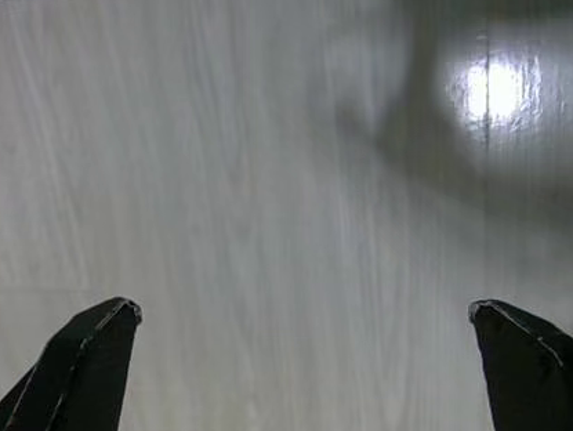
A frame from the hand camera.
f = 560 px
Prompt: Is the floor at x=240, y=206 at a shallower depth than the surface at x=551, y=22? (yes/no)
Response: no

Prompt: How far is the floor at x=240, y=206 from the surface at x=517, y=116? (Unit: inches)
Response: Best guess: 9.8 in.

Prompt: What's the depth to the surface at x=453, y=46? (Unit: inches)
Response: Depth: 18.0 in.

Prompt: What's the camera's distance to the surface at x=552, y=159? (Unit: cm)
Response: 45.4 cm from the camera.

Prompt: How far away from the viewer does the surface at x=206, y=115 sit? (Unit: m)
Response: I'd say 0.528 m.

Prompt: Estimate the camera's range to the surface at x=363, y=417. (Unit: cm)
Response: About 54.8 cm.

